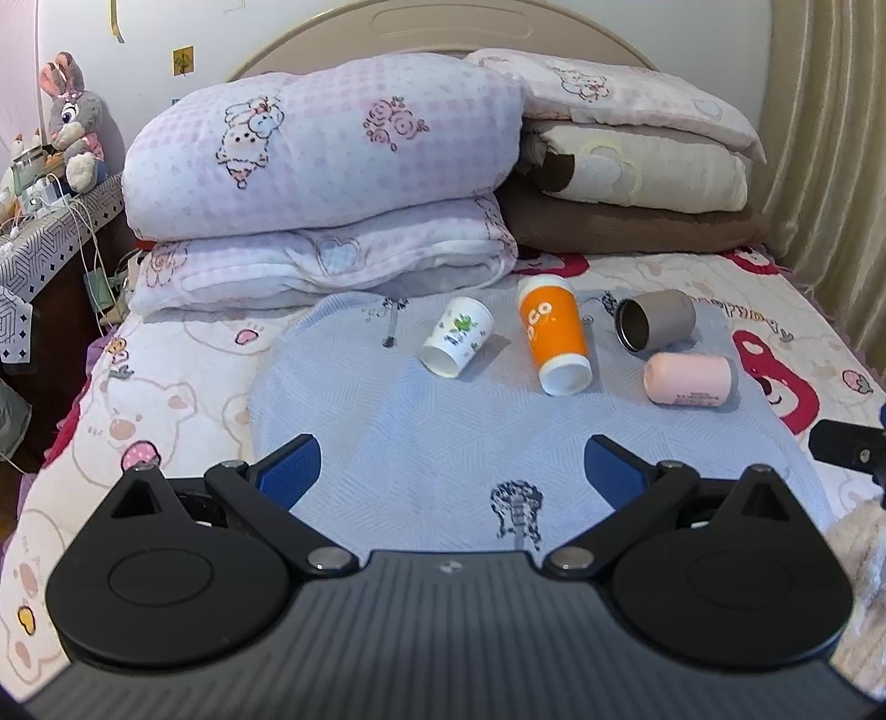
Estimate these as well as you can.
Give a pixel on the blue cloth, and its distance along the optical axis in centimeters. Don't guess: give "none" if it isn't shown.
(421, 421), 43.3 cm
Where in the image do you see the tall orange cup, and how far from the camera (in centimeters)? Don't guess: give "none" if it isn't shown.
(553, 344), 44.3 cm
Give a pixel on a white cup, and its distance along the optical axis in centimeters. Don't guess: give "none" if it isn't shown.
(457, 344), 46.0 cm
